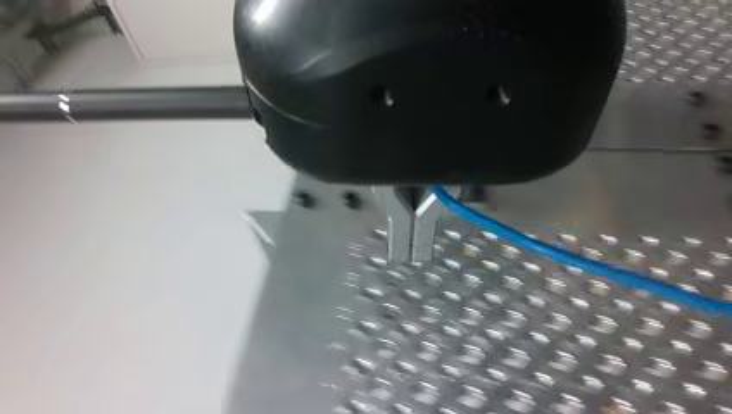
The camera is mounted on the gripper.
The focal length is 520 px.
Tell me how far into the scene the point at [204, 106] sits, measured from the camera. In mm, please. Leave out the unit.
464

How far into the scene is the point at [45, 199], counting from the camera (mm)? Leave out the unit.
1428

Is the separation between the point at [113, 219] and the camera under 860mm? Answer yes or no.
No.

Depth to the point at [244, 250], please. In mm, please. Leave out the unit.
1193

